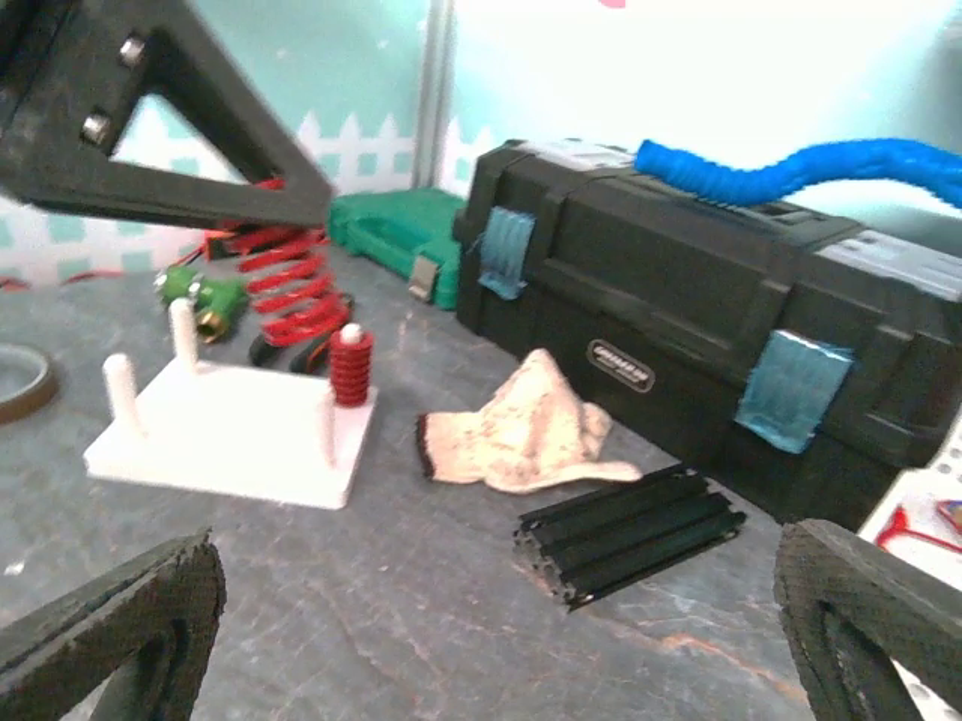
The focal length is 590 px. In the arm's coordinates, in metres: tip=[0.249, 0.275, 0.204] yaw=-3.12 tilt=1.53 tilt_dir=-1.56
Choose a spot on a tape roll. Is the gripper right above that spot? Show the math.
Tape roll: pixel (27, 382)
Going straight down, the gripper lands: below the image
Error right in the image ≈ -0.294 m
Error up in the image ≈ 0.275 m
Image right, in the arm's axes = (cos(yaw), sin(yaw)) = (cos(-3.12), sin(-3.12)) = (-1.000, -0.022)
Image up, in the arm's axes = (-sin(yaw), cos(yaw)) = (0.022, -1.000)
Move = error right × image right + error up × image up = -0.294 × (-1.000, -0.022) + 0.275 × (0.022, -1.000) = (0.300, -0.269) m
Target = tip + move = (0.249, 0.275) + (0.300, -0.269) = (0.549, 0.006) m
Distance to move = √(0.300² + (-0.269)²) = 0.403 m
Lined up (within 0.02 m)? 0.403 ≥ 0.02, so no
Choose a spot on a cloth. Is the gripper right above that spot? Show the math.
Cloth: pixel (535, 439)
Going straight down, the gripper lands: below the image
Error right in the image ≈ 0.064 m
Error up in the image ≈ 0.263 m
Image right, in the arm's axes = (cos(yaw), sin(yaw)) = (cos(-3.12), sin(-3.12)) = (-1.000, -0.022)
Image up, in the arm's axes = (-sin(yaw), cos(yaw)) = (0.022, -1.000)
Move = error right × image right + error up × image up = 0.064 × (-1.000, -0.022) + 0.263 × (0.022, -1.000) = (-0.058, -0.264) m
Target = tip + move = (0.249, 0.275) + (-0.058, -0.264) = (0.191, 0.011) m
Distance to move = √((-0.058)² + (-0.264)²) = 0.270 m
Lined up (within 0.02 m)? 0.270 ≥ 0.02, so no
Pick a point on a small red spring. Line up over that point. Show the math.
Small red spring: pixel (352, 346)
Going straight down, the gripper lands: below the image
Error right in the image ≈ -0.071 m
Error up in the image ≈ 0.286 m
Image right, in the arm's axes = (cos(yaw), sin(yaw)) = (cos(-3.12), sin(-3.12)) = (-1.000, -0.022)
Image up, in the arm's axes = (-sin(yaw), cos(yaw)) = (0.022, -1.000)
Move = error right × image right + error up × image up = -0.071 × (-1.000, -0.022) + 0.286 × (0.022, -1.000) = (0.077, -0.284) m
Target = tip + move = (0.249, 0.275) + (0.077, -0.284) = (0.326, -0.009) m
Distance to move = √(0.077² + (-0.284)²) = 0.294 m
Lined up to begin with (within 0.02 m)? 0.294 ≥ 0.02, so no
